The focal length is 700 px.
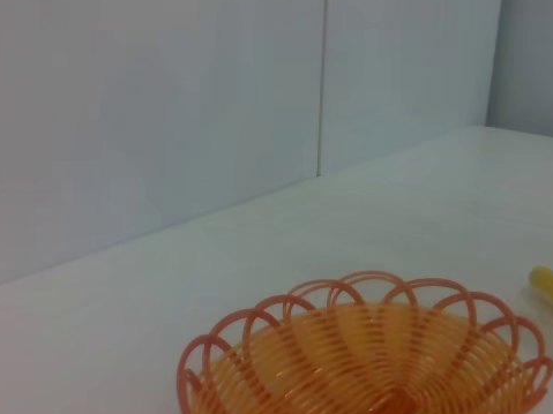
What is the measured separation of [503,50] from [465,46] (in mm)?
87

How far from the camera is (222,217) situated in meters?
0.579

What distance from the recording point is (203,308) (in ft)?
1.401

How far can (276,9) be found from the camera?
0.581 metres

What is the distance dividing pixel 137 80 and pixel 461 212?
11.45 inches

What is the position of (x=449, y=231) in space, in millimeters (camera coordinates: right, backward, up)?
(137, -559, -19)

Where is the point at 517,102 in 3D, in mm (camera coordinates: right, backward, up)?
(308, -917, 134)

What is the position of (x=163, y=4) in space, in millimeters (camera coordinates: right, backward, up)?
(-78, -491, 140)

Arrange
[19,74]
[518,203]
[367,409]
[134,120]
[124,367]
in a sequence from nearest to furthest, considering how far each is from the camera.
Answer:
[367,409] → [124,367] → [19,74] → [134,120] → [518,203]

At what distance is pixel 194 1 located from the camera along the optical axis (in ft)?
1.679

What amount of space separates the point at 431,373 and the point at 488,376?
0.027m

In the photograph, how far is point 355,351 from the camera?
348 millimetres

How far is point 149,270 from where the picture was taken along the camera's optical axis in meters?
0.478

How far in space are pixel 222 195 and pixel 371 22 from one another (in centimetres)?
23.8

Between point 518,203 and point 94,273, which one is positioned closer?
point 94,273

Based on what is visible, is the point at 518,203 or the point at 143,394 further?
the point at 518,203

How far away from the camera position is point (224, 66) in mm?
551

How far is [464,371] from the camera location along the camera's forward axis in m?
0.333

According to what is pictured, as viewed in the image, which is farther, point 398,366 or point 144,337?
point 144,337

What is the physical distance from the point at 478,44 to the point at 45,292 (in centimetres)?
63.6

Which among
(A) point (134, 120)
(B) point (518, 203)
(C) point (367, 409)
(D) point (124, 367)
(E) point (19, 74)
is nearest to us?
(C) point (367, 409)

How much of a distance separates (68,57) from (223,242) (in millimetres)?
172

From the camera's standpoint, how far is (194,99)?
0.536 metres
